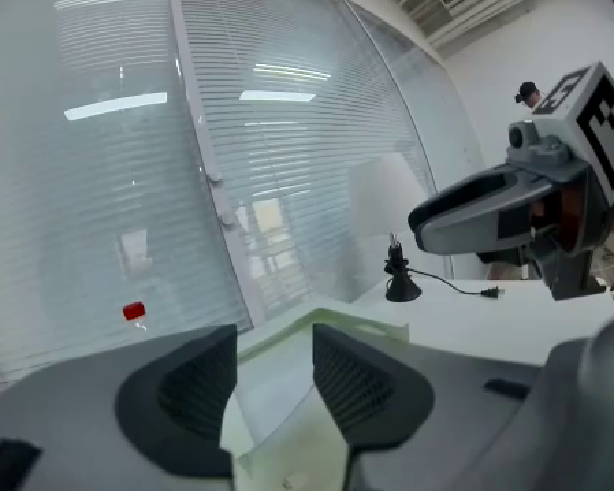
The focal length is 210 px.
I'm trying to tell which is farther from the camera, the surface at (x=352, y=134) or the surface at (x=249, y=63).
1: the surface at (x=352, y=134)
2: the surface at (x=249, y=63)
1
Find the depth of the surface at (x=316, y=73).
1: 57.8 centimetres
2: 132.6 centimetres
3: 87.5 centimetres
1
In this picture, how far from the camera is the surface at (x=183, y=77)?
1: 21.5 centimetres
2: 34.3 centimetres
2
